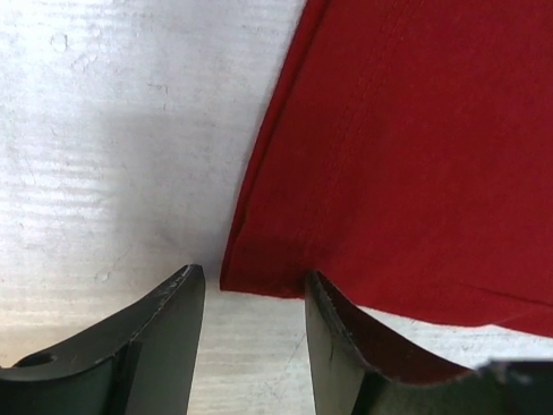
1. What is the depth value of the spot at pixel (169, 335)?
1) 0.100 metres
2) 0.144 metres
1) 0.100 metres
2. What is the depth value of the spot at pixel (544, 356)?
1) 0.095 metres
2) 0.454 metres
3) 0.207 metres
3) 0.207 metres
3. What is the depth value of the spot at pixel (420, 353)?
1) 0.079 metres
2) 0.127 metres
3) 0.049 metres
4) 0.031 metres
1) 0.079 metres
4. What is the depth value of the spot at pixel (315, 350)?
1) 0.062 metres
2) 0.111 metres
2) 0.111 metres
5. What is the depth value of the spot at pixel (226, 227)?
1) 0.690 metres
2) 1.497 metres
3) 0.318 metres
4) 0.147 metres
4) 0.147 metres
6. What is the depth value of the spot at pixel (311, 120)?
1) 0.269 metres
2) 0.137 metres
2) 0.137 metres
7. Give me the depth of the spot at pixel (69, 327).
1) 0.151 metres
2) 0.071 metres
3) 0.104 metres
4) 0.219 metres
1) 0.151 metres
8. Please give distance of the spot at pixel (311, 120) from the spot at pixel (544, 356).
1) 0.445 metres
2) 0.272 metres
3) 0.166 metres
3) 0.166 metres
